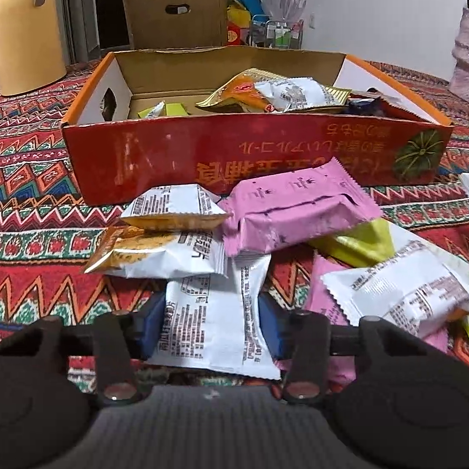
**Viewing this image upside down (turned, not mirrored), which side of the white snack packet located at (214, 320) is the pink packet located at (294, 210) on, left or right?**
Left

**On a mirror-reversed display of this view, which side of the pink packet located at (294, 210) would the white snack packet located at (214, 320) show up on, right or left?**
Right

